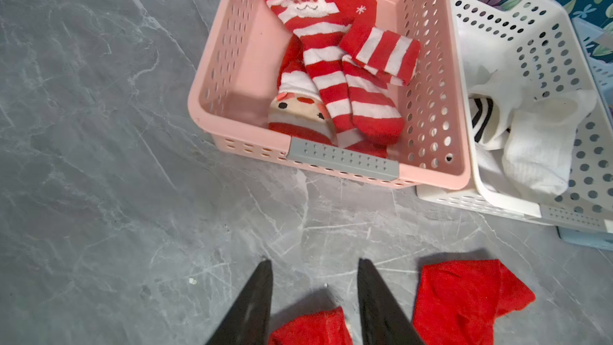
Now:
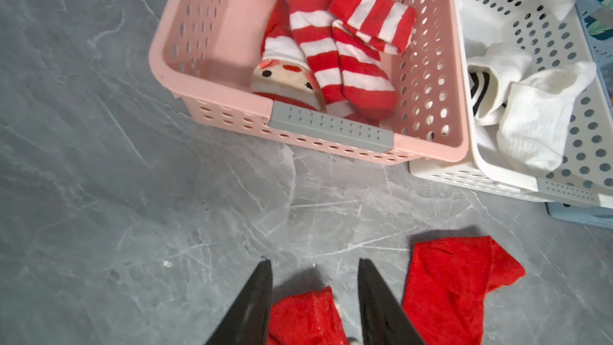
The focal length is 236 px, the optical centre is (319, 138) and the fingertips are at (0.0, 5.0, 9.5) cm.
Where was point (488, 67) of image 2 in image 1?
[490, 95]
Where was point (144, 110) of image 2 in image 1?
[174, 140]
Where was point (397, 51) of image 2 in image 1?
[402, 82]
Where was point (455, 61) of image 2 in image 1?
[456, 93]
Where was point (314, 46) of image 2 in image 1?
[326, 79]
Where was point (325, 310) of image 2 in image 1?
[336, 330]
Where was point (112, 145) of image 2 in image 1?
[146, 171]
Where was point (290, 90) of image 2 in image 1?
[303, 120]
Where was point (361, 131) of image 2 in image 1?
[369, 162]
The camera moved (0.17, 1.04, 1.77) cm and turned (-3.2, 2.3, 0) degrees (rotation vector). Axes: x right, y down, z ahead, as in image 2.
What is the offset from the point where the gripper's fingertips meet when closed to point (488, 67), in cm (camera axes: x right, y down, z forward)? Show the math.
Same point in image 1: (490, 95)
Lens distortion: small, but non-square pixels can throw off triangulation
Depth ~ 23.8 cm
Right of the camera ~ 17.2 cm
Down from the camera ~ -6.7 cm
From the fingertips = (right, down, depth) - fingertips = (17.2, -6.7, 23.8) - (0.0, 5.0, 9.5) = (17.2, -11.7, 14.3) cm
Would closing now pinch that exact spot? no
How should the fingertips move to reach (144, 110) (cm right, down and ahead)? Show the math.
Same point in image 1: (174, 140)
Lens distortion: small, but non-square pixels can throw off triangulation
Depth ~ 18.7 cm
Right of the camera = (x - centre x) * depth / focal length = (144 - 319) * 18.7 / 236 = -13.9 cm
Down from the camera = (y - centre y) * depth / focal length = (110 - 138) * 18.7 / 236 = -2.2 cm
From the fingertips = (right, down, depth) - fingertips = (-13.9, -2.2, 18.7) - (0.0, 5.0, 9.5) = (-13.9, -7.2, 9.2) cm
Would closing now pinch that exact spot? no
